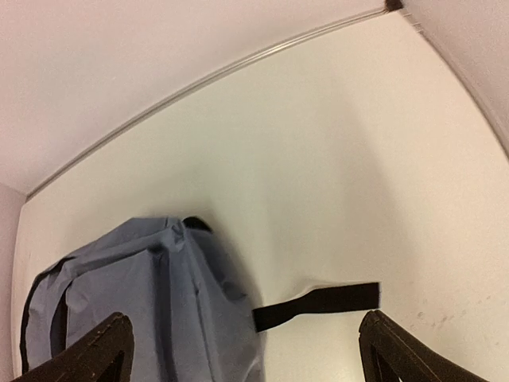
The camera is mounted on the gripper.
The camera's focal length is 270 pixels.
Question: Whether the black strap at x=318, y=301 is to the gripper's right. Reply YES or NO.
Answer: YES.

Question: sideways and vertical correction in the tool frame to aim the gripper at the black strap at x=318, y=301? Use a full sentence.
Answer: The alignment correction needed for the black strap at x=318, y=301 in the gripper frame is 2.6 in right and 4.6 in down.

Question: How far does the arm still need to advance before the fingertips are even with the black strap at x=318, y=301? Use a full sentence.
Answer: The black strap at x=318, y=301 lies ahead of the gripper tips, along the gripper axis, by 4.4 in.

